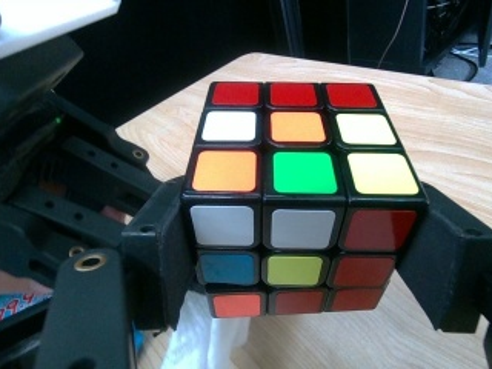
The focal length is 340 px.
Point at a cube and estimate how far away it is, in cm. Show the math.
Position in the image: (303, 200)
Opposite edges: (180, 199), (426, 199)
Apparent size = 426 - 180 = 246 px
Actual size ≈ 5.5 cm
Depth = focal length × actual size / apparent size = 340 × 5.5 / 246 = 7.6 cm
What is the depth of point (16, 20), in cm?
8.0
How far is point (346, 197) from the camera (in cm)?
7.4
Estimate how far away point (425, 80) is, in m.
0.373
